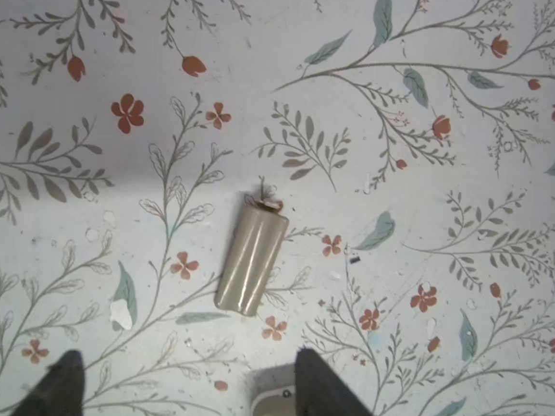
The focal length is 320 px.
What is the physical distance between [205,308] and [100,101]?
116 mm

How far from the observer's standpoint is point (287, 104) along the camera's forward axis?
17.5 cm

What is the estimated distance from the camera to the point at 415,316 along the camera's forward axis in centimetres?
22.7

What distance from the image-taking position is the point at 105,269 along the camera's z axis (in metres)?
0.153

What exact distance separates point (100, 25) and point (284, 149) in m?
0.109

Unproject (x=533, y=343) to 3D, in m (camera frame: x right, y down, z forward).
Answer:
(0.155, 0.079, 0.262)

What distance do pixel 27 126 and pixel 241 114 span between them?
0.106 m

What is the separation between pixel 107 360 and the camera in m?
0.161

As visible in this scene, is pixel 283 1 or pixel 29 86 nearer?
pixel 29 86

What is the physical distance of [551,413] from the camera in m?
0.277

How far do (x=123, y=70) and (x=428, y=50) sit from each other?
0.166 m

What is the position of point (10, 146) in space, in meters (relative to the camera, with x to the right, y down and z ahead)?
(-0.126, -0.027, 0.126)

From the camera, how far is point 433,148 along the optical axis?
0.212 m

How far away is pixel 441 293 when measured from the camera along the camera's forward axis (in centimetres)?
23.0

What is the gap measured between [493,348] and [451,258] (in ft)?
0.216

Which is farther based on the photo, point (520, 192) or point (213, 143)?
point (520, 192)

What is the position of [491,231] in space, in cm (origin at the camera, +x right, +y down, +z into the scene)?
(12.2, 1.1, 23.6)

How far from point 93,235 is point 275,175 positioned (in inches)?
3.93

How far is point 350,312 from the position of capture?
0.210m

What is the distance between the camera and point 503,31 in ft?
0.707

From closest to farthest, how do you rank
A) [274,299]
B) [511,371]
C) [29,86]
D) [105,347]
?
[29,86] → [105,347] → [274,299] → [511,371]

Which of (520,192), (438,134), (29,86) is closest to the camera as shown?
(29,86)

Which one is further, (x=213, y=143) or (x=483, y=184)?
(x=483, y=184)
